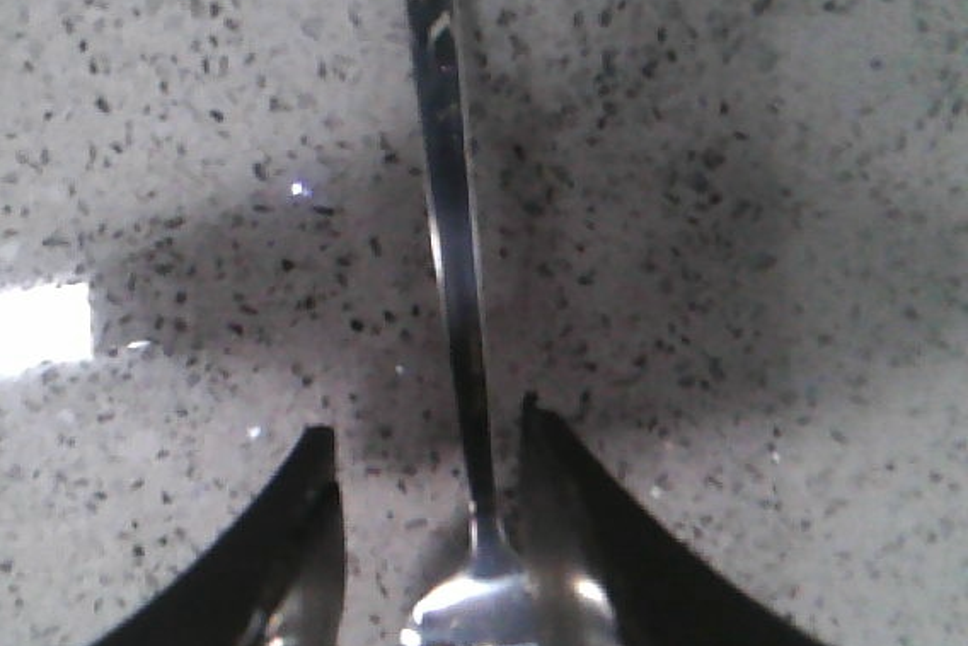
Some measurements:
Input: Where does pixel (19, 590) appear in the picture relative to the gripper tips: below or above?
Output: below
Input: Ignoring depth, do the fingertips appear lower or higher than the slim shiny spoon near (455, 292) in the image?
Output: lower
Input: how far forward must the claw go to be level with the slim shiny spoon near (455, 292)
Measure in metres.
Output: 0.025 metres
